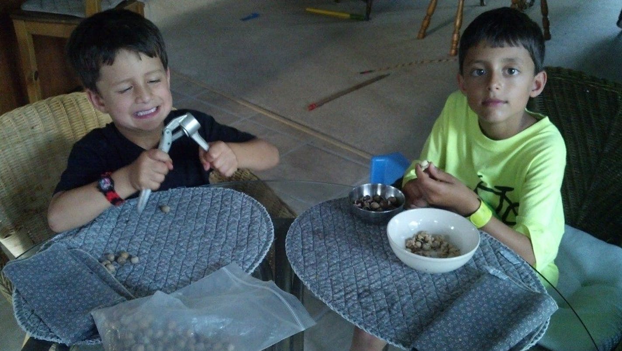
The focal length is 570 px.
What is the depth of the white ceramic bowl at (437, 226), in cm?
101.1
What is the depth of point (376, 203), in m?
1.10
